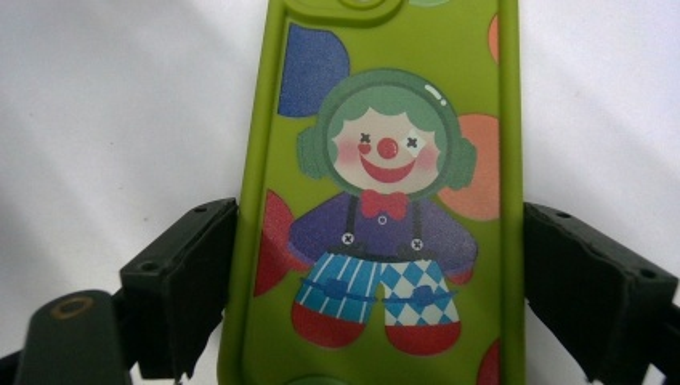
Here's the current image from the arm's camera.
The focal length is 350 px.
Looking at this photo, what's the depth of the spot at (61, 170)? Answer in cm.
11

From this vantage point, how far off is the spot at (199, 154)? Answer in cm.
11

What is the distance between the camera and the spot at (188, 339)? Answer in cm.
7

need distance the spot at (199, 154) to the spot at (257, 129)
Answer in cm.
3

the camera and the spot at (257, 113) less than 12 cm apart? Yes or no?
Yes.

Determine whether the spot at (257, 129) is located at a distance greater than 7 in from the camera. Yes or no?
No.

